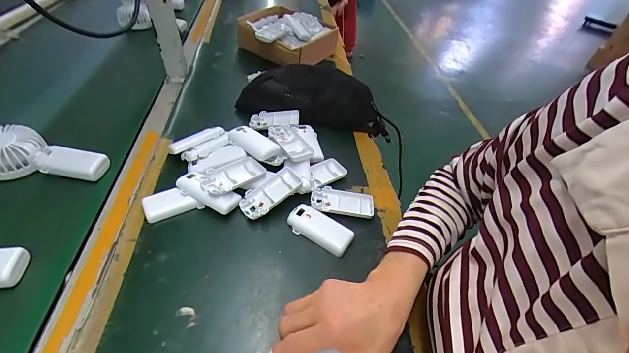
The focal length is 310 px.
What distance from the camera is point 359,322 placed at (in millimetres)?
266

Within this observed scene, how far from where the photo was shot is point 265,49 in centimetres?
82.3

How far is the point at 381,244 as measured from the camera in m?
0.443

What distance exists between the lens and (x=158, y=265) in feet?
1.269

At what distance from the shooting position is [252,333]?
1.124 feet

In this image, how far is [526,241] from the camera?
0.234m

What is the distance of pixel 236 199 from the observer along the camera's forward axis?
18.03 inches

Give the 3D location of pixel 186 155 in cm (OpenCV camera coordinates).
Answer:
(-20.8, -3.5, 50.3)

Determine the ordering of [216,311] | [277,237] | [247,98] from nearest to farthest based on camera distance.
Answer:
[216,311], [277,237], [247,98]

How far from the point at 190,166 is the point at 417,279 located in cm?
37.9

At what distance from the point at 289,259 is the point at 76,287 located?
0.810ft

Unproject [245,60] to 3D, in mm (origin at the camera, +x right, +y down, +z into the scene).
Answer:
(-207, -350, 935)

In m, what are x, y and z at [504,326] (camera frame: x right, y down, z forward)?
(0.142, 0.112, 0.231)

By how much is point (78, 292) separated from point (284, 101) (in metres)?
0.448

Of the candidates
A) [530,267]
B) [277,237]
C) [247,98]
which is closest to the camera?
[530,267]

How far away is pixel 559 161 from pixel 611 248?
7.6cm

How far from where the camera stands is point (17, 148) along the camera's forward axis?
46.5 cm

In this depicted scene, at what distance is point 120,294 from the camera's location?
0.357 m

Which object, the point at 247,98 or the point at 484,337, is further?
the point at 247,98

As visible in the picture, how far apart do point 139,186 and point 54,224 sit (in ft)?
0.549

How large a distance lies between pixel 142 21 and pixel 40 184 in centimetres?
66.0

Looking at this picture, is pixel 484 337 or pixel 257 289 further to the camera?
pixel 257 289

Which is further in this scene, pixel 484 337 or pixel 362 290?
pixel 362 290
